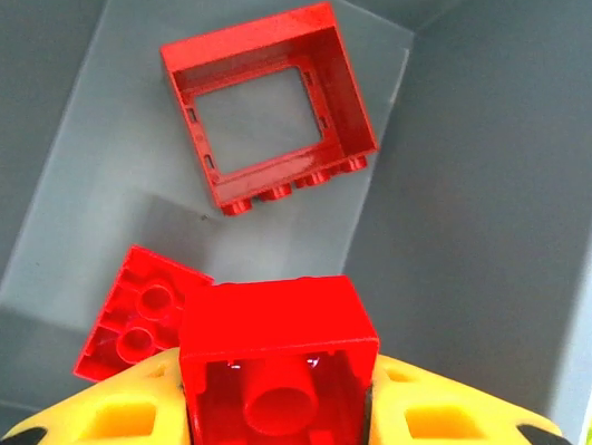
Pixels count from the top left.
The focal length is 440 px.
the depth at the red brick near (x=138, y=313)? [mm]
Depth: 150 mm.
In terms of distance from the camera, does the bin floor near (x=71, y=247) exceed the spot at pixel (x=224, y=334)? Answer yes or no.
Yes
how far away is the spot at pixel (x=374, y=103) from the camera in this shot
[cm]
I'd estimate 19.8 cm.
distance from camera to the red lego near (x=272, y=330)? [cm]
Roughly 6.7 cm from the viewpoint.
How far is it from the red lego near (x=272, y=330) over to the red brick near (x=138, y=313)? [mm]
~99 mm
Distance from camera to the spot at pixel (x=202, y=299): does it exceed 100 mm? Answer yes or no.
No
